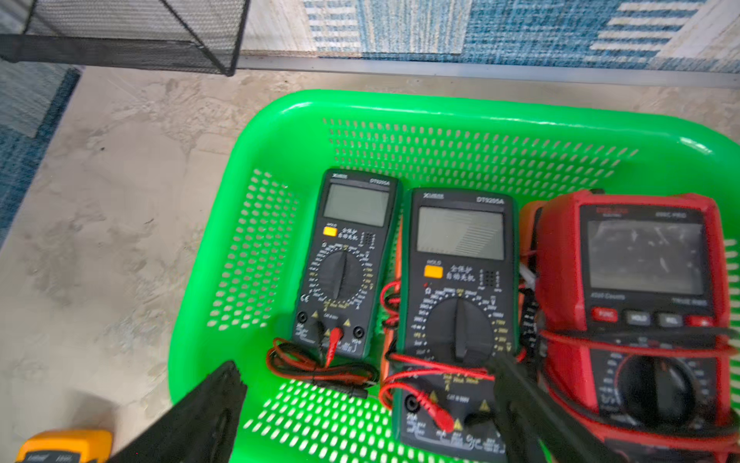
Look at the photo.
If you tore the picture into two strips with a vertical tear separating the red multimeter at (633, 296) from the dark green-cased rectangular multimeter at (350, 246), which strip would the red multimeter at (633, 296) be on, the left or right strip? -> Right
If the camera moved only as far as the red multimeter at (633, 296) is away, would it still fall short of the dark green-cased rectangular multimeter at (350, 246)? -> Yes
Working right-to-left across the frame, which of the red multimeter at (633, 296) and the dark green-cased rectangular multimeter at (350, 246) gets handled last, the dark green-cased rectangular multimeter at (350, 246) or the red multimeter at (633, 296)? -> The dark green-cased rectangular multimeter
To slide the basket at (530, 151) toward the centre of the photo, which side of it should I push, left or right? -> Right
Is the sign of range_to(the orange multimeter at (78, 446)) minus range_to(the red multimeter at (633, 296)) positive or negative? -> Positive
